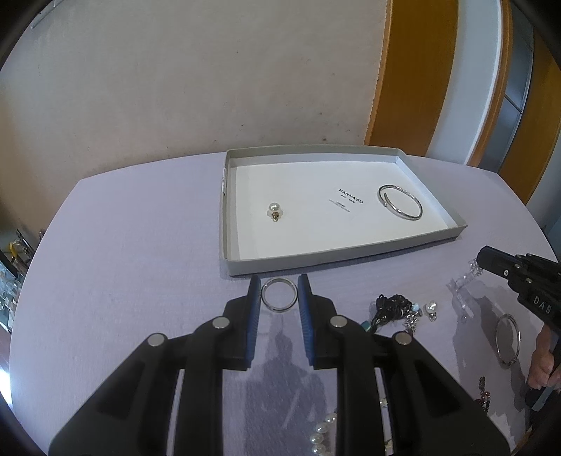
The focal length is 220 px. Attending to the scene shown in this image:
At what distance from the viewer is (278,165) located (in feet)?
1.018

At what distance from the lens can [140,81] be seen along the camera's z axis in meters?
0.230

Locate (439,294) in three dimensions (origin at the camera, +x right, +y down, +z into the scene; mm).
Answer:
(170, 67, 176)

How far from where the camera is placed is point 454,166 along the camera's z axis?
0.389m

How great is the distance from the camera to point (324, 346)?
67 millimetres

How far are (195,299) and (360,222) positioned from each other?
0.193m

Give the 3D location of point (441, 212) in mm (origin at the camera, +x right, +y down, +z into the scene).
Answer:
(239, -27, 253)

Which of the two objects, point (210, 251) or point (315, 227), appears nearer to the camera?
point (210, 251)

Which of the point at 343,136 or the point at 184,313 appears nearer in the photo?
the point at 184,313

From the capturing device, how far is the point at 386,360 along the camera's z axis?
0.061 metres

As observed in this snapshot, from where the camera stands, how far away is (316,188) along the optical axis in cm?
27.6

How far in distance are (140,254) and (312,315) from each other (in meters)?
0.203

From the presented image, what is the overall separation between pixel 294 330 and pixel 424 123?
442 mm

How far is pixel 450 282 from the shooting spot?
184 millimetres

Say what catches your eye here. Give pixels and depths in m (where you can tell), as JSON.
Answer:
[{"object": "silver ring", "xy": [279, 295]}, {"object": "pearl earring", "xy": [274, 211], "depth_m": 0.234}, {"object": "silver bangle", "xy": [400, 202]}, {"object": "shallow grey box lid", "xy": [267, 261], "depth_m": 0.175}]

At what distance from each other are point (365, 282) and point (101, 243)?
309mm

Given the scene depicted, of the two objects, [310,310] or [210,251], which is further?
[210,251]

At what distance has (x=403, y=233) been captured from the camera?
0.754 ft
